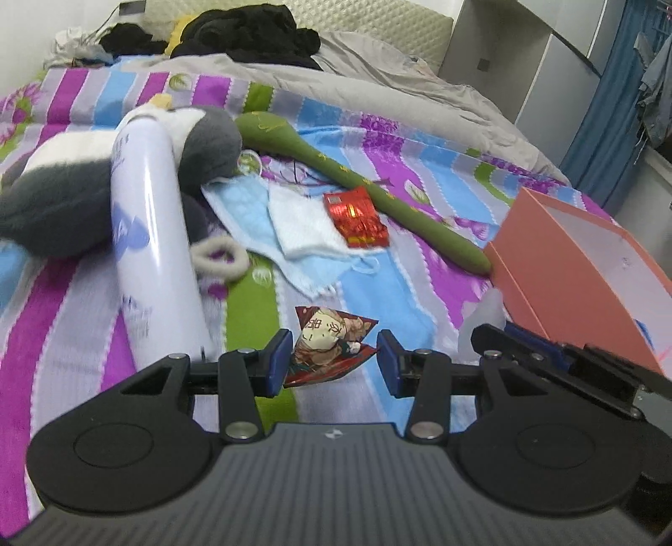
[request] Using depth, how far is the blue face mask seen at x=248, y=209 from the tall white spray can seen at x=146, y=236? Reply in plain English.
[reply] ~16.3 centimetres
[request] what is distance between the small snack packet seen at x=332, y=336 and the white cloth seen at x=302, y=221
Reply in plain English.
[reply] About 22.3 centimetres, straight-line.
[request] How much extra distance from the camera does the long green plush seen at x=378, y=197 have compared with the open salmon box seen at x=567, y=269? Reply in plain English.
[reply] By about 16.0 centimetres.
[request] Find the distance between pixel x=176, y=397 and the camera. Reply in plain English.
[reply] Around 6.7 centimetres.
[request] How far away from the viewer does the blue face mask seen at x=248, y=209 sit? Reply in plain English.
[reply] 34.3 centimetres or so.
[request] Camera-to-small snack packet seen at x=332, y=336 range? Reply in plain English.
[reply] About 14.6 centimetres.
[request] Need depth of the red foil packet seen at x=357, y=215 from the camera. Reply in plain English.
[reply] About 38.0 centimetres from the camera.
